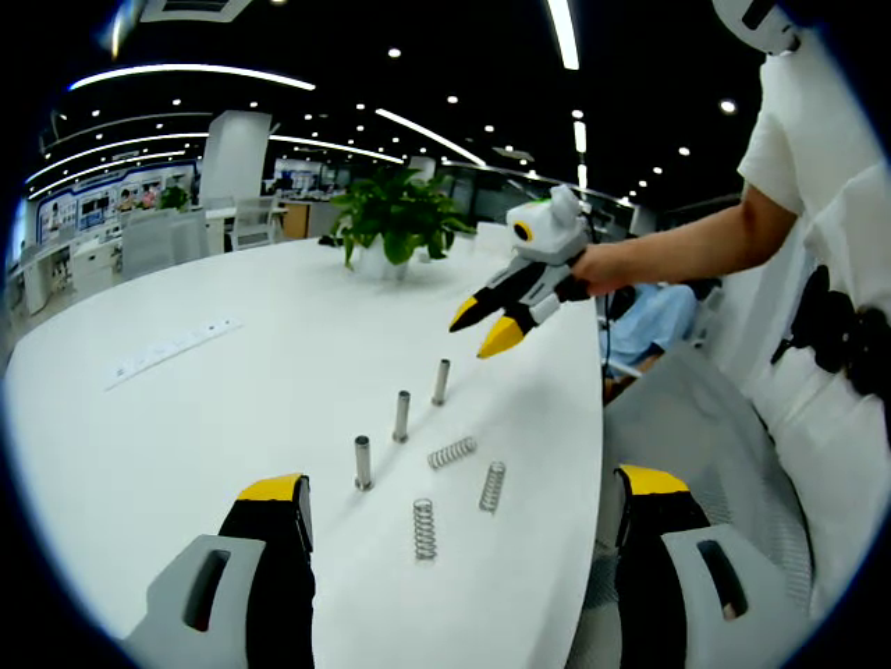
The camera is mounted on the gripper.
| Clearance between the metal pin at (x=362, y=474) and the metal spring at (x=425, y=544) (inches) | 1.5 |
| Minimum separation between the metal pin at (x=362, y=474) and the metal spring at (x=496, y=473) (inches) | 3.8 |
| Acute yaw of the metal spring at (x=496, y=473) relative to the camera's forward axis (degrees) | 14 |
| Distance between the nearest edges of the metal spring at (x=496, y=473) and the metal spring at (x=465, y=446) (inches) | 1.2 |
